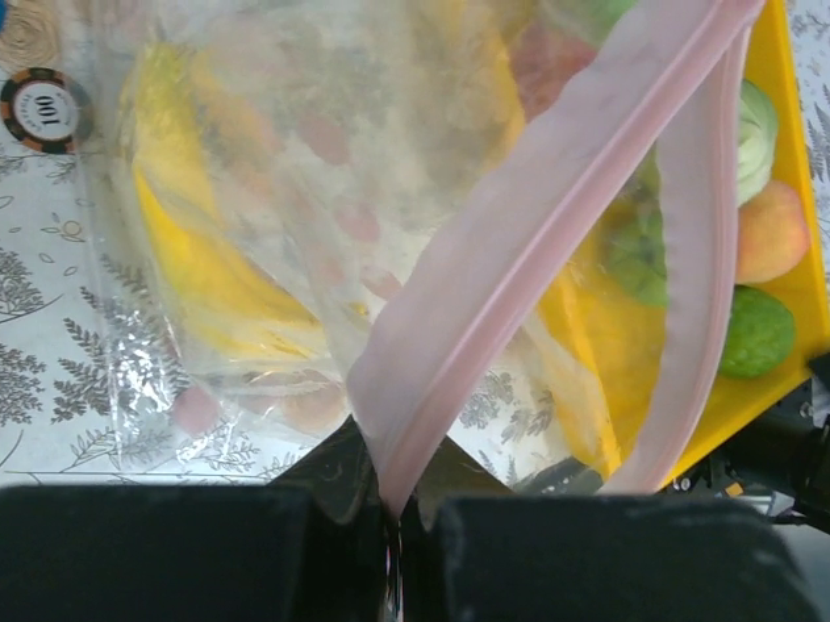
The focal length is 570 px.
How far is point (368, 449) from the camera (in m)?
0.097
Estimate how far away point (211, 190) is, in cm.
30.0
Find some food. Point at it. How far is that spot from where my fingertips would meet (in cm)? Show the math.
Where the fingertips would meet: at (393, 393), depth ≈ 14.9 cm
Food: at (772, 216), depth ≈ 39.7 cm
Forward = object depth - fingertip depth = 39.7 - 14.9 = 24.8 cm
Right of the fingertips ≈ 26.6 cm
Down from the fingertips ≈ -9.3 cm
Straight-line distance = √(forward² + right² + down²) = √(24.8² + 26.6² + (-9.3)²) = 37.5 cm
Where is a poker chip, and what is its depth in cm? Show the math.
Location: (44, 99)
Edges: (20, 140), (70, 80)
Size in pixels = √((70 - 20)² + (140 - 80)²) = 78 px
Physical size ≈ 3.8 cm
Distance = focal length × physical size / size in pixels = 570 × 3.8 / 78 = 27.8 cm
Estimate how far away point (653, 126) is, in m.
0.087
